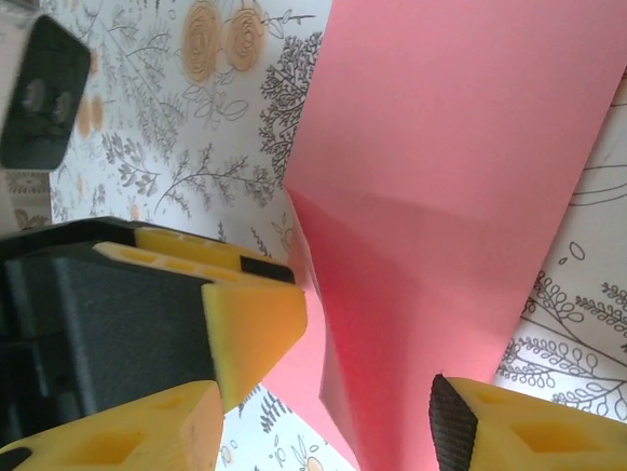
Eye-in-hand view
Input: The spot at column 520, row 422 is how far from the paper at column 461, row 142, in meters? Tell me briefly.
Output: About 0.075 m, straight-line.
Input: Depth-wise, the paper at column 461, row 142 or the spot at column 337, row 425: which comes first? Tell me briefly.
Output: It looks like the paper at column 461, row 142 is nearer.
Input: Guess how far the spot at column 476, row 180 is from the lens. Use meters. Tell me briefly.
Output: The spot at column 476, row 180 sits about 0.114 m away.
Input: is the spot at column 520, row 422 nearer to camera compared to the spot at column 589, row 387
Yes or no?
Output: Yes.
